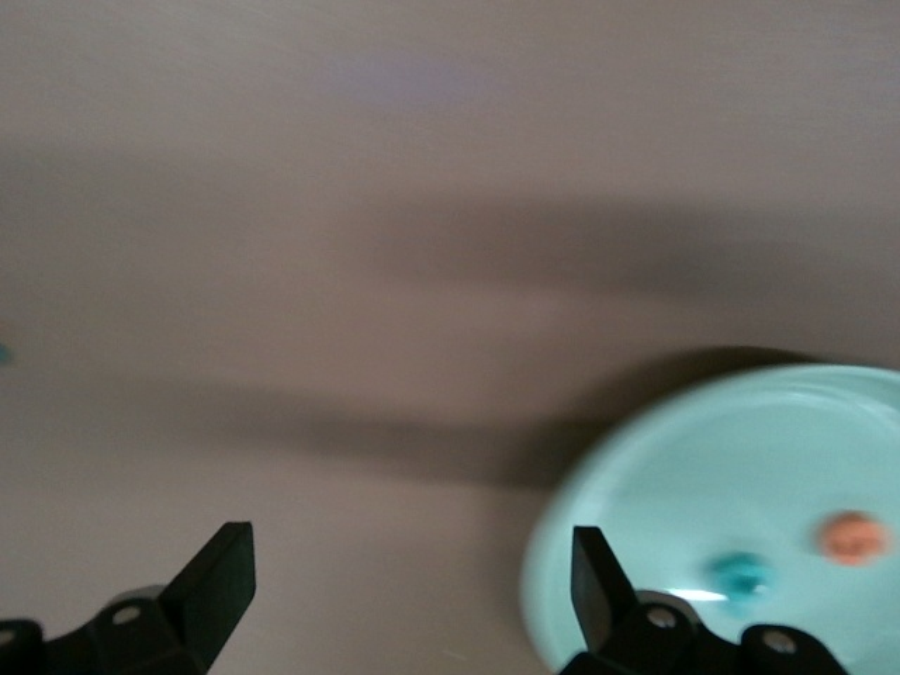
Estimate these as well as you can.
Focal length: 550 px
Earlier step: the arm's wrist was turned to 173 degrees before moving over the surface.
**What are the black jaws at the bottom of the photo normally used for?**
They are used to grip and pick up objects.

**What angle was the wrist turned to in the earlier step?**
173 degrees

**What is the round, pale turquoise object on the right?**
It looks like a plate or shallow dish.

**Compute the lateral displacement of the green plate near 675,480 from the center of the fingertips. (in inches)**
Right: 4 inches

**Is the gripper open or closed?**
Open

